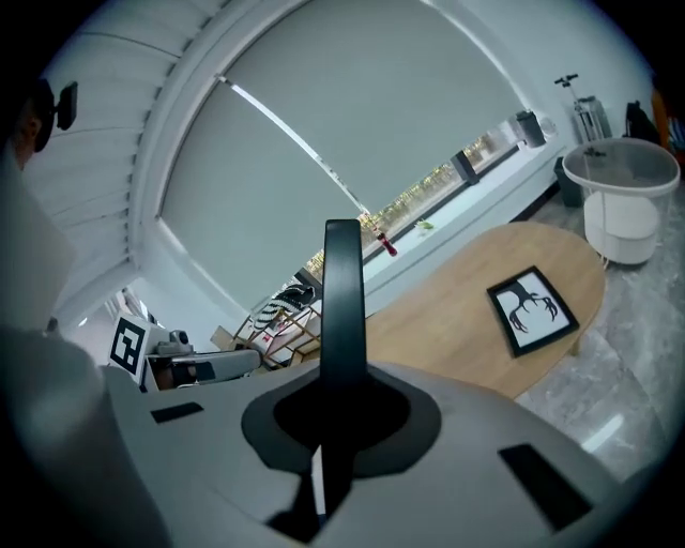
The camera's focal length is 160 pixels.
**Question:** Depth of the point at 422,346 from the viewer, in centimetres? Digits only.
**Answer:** 45.0

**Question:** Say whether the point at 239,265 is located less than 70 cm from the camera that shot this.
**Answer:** nope

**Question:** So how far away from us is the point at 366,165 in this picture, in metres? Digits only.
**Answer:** 1.030

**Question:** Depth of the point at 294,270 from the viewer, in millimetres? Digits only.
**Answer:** 1502

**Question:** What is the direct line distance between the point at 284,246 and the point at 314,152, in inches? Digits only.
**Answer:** 32.1

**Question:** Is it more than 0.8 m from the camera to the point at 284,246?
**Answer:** yep

